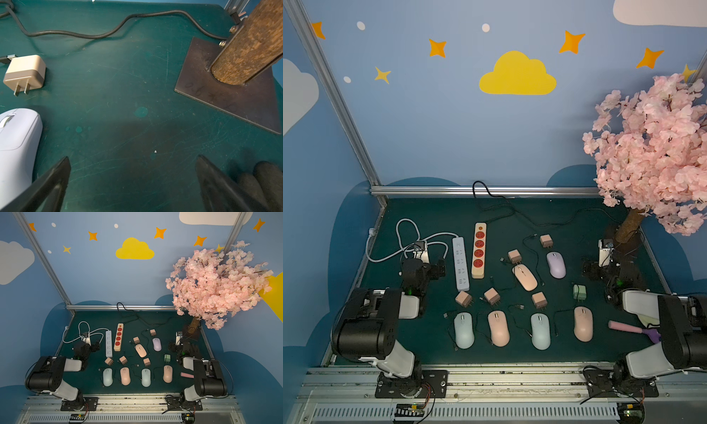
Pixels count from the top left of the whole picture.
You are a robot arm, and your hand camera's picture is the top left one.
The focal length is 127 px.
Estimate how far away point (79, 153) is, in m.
0.155
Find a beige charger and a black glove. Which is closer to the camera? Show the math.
Beige charger: at (24, 73), depth ≈ 18.1 cm
Black glove: at (271, 182), depth ≈ 13.0 cm
Depths: 13.0 < 18.1
Closer to the camera: black glove
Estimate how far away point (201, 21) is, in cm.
32.2
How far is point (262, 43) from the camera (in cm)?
14.8
